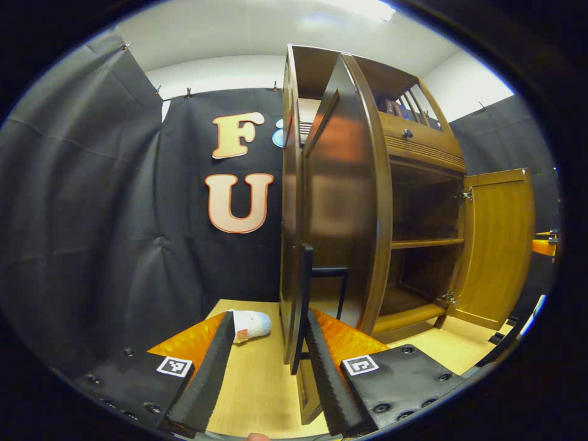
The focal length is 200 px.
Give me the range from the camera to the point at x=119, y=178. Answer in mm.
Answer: About 553 mm.
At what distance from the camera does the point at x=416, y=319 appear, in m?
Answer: 0.466 m.
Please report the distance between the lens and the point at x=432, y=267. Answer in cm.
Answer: Around 62.4 cm.
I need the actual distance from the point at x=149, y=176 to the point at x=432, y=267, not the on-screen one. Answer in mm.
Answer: I get 1370 mm.
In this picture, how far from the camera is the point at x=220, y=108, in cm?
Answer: It's 93.8 cm away.
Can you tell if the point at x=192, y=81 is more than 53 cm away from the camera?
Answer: yes
